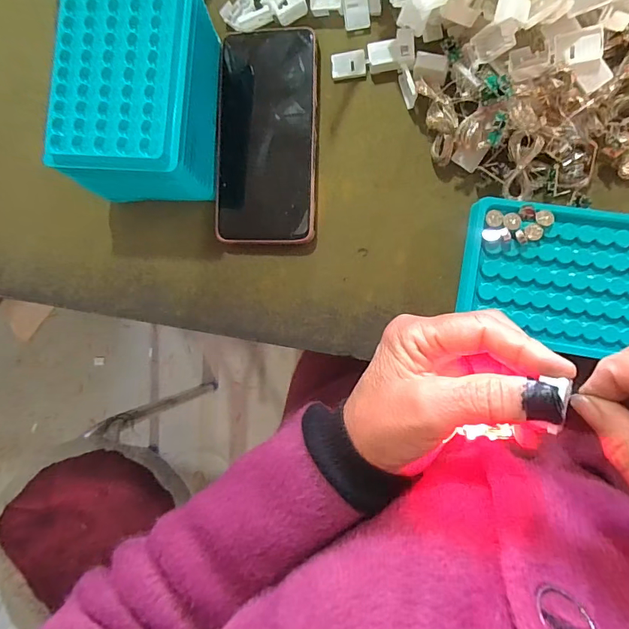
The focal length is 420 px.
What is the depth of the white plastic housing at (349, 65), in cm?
33.0
